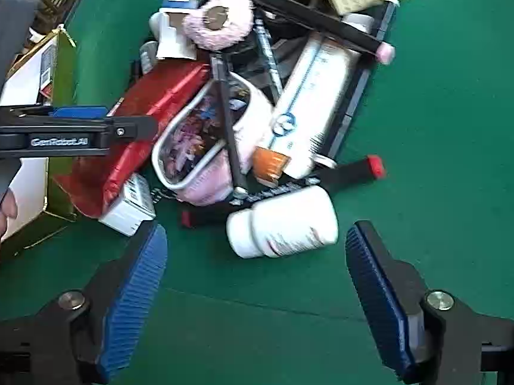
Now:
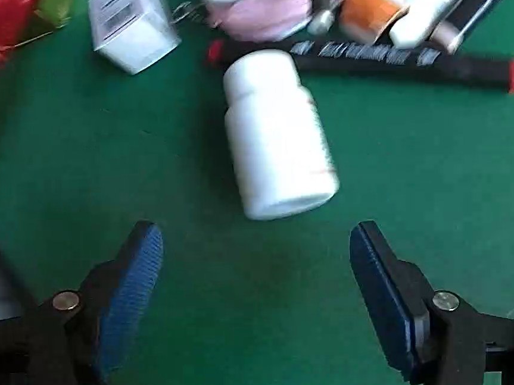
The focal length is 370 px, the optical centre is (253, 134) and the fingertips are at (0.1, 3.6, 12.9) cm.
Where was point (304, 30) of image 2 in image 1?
[233, 193]
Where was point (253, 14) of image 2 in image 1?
[200, 188]
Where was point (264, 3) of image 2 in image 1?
[205, 180]
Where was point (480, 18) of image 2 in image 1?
[346, 134]
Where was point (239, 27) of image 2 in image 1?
[195, 198]
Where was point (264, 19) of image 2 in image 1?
[208, 190]
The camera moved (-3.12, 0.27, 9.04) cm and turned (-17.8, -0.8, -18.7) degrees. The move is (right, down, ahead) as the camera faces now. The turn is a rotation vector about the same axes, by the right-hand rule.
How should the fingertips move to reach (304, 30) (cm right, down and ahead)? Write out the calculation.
Match in image 1: (233, 193)
Lens distortion: small
With the camera's turn undone = (233, 193) rotated by (17.8, 0.8, 18.7) degrees = (239, 70)
Parallax in x = 239 - 304 = -65 px
Pixels from centre = 239 - 253 = -14 px
Depth = (focal length × move right - pixels from centre × move ahead) / parallax = (370 × (-3.12) - (-14) × 9.04) / (-65) = (-1154.4 - (-126.56)) / (-65) = -1027.84 / (-65) = 15.8 cm
Right of the camera ≈ 2.3 cm
Down from the camera ≈ -4.6 cm
Offset = (right, down, depth) - fingertips = (2.3, -4.6, 15.8) - (0.1, 3.6, 12.9) = (2.2, -8.2, 2.9) cm
Is that point where the fingertips would close? no
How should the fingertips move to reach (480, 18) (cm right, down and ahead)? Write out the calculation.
Match in image 1: (346, 134)
Lens distortion: too large to triangulate
Depth ≈ 13.5 cm
Right of the camera ≈ 10.1 cm
Down from the camera ≈ -5.2 cm
Offset = (right, down, depth) - fingertips = (10.1, -5.2, 13.5) - (0.1, 3.6, 12.9) = (10.0, -8.8, 0.6) cm
Is that point where the fingertips would close? no
